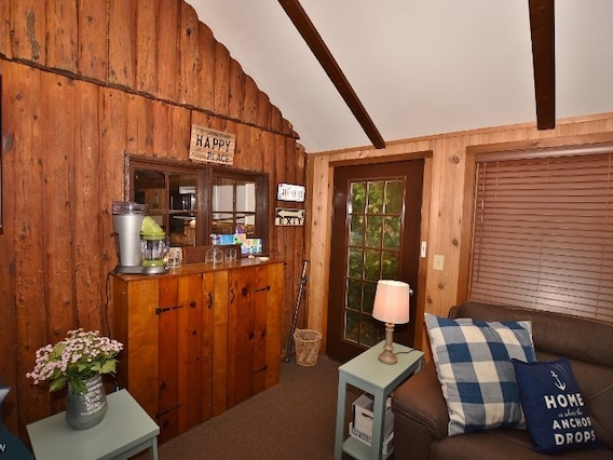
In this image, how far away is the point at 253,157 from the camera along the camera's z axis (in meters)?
2.86

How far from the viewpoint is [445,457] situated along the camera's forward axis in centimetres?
146

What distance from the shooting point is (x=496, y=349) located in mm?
1691

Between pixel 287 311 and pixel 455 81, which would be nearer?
pixel 455 81

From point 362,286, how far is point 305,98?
6.00 feet

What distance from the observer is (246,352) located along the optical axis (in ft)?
8.08

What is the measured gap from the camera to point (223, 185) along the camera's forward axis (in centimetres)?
275

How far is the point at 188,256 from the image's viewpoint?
245 cm

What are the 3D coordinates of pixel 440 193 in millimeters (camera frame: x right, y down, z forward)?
(1071, -291, 2562)

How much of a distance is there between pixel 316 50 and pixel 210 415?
2.69 meters

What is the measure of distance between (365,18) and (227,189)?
5.43ft

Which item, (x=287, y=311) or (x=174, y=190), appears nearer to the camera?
(x=174, y=190)

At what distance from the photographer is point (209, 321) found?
7.18ft

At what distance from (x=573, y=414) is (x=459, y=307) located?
30.5 inches

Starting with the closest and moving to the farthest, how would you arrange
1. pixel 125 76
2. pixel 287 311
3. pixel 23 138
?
pixel 23 138 < pixel 125 76 < pixel 287 311

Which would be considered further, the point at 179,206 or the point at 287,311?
the point at 287,311

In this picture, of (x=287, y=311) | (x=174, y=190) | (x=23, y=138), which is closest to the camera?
(x=23, y=138)

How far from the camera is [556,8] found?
1.59 m

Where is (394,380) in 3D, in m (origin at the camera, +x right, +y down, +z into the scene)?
(0.51, 0.89, 1.86)

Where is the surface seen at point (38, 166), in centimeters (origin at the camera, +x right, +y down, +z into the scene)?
(-154, -36, 172)

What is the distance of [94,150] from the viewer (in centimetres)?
192

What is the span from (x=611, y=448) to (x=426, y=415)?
33.2 inches

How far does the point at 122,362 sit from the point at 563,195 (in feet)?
9.81
